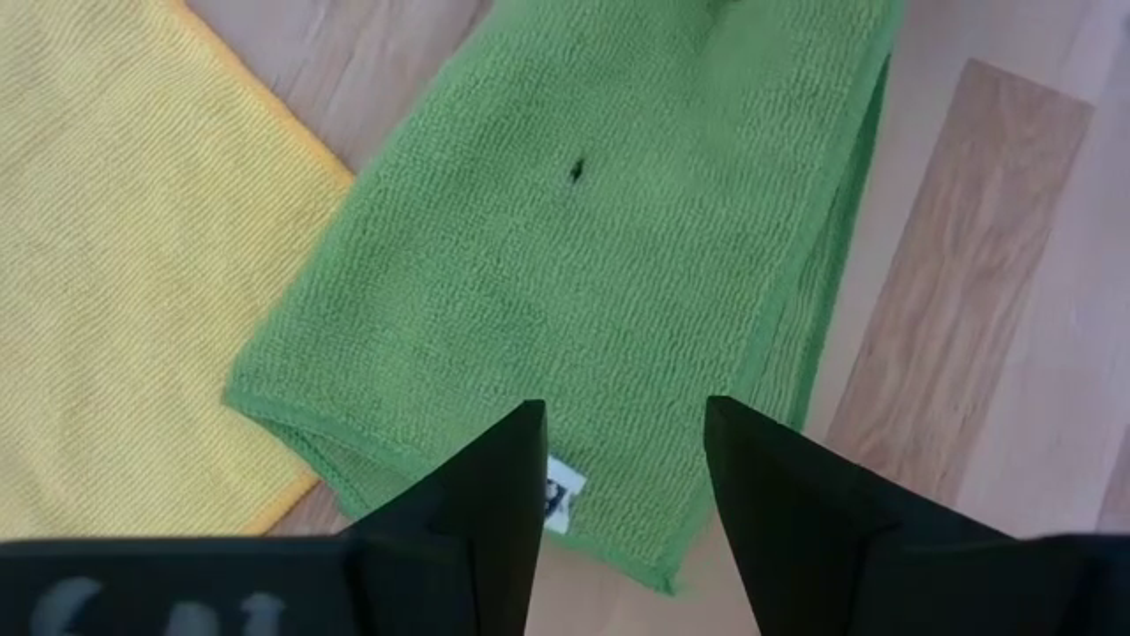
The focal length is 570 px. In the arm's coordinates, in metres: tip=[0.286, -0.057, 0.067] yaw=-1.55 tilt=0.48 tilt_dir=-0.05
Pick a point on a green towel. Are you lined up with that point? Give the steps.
Green towel: at (578, 257)
Going straight down, the gripper lands at: (595, 414)
Offset right in the picture ≈ -0.005 m
Offset up in the picture ≈ 0.051 m
Picture right, in the arm's axes = (cos(yaw), sin(yaw)) = (cos(-1.55), sin(-1.55)) = (0.021, -1.000)
Picture up, in the arm's axes = (-sin(yaw), cos(yaw)) = (1.000, 0.021)
Move = offset right × picture right + offset up × picture up = -0.005 × (0.021, -1.000) + 0.051 × (1.000, 0.021) = (0.051, 0.006) m
Goal = tip + move = (0.286, -0.057) + (0.051, 0.006) = (0.337, -0.051) m
Length of the move = √(0.051² + 0.006²) = 0.051 m
Lined up (within 0.02 m)? 0.051 ≥ 0.02, so no
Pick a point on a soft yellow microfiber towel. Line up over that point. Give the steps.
Soft yellow microfiber towel: at (173, 188)
Going straight down, the gripper lands at: (595, 414)
Offset right in the picture ≈ -0.139 m
Offset up in the picture ≈ 0.075 m
Picture right, in the arm's axes = (cos(yaw), sin(yaw)) = (cos(-1.55), sin(-1.55)) = (0.021, -1.000)
Picture up, in the arm's axes = (-sin(yaw), cos(yaw)) = (1.000, 0.021)
Move = offset right × picture right + offset up × picture up = -0.139 × (0.021, -1.000) + 0.075 × (1.000, 0.021) = (0.072, 0.141) m
Goal = tip + move = (0.286, -0.057) + (0.072, 0.141) = (0.358, 0.084) m
Length of the move = √(0.072² + 0.141²) = 0.158 m
Lined up before the move (within 0.02 m)? 0.158 ≥ 0.02, so no
